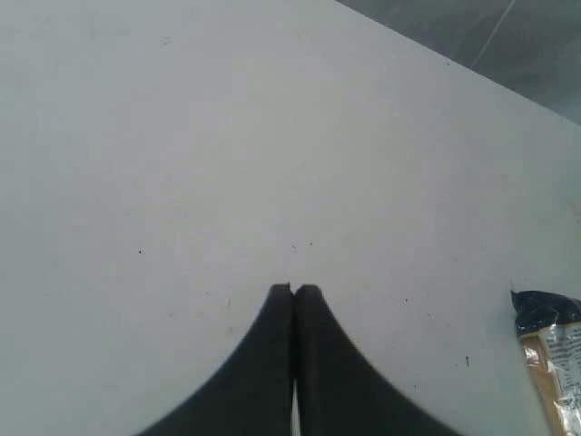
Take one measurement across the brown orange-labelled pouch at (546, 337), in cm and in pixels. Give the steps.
True size ~ 8.1 cm
Edges: (546, 292), (546, 414)
Apparent size = 414 - 292 = 122 px
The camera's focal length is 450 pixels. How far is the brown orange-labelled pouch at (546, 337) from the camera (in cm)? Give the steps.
Depth = focal length * true size / apparent size = 450 * 8.1 / 122 = 29.9 cm
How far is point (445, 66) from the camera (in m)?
0.61
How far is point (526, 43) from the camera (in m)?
0.66
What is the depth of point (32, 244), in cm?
25.9
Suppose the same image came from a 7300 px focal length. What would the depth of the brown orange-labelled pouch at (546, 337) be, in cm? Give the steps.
Depth = focal length * true size / apparent size = 7300 * 8.1 / 122 = 484.7 cm
